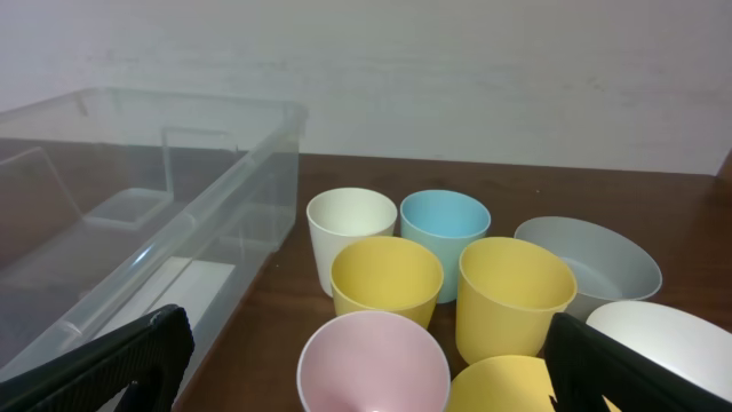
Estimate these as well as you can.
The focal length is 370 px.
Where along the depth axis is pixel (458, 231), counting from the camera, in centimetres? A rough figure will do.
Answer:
35
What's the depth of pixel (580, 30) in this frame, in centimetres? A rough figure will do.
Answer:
50
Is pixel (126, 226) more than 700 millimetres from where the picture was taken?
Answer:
no
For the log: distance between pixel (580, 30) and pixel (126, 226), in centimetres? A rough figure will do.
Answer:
62
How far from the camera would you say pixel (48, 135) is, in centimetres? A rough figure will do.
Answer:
37
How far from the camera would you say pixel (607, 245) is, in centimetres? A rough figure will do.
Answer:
36
